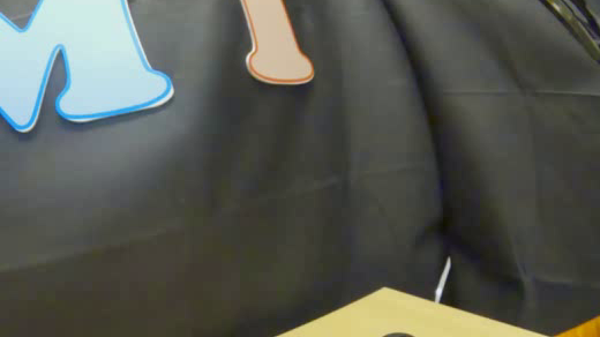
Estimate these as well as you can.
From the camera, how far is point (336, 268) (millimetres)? ~731 mm
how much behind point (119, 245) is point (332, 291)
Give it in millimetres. ~265 mm
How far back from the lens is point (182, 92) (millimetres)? ~549 mm
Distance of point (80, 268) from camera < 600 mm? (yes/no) Yes
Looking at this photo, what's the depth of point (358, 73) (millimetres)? ~841 mm
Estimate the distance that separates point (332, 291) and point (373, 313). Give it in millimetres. ~106 mm
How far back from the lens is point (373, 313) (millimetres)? ~661 mm
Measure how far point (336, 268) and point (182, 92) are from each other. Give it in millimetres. ~480 mm
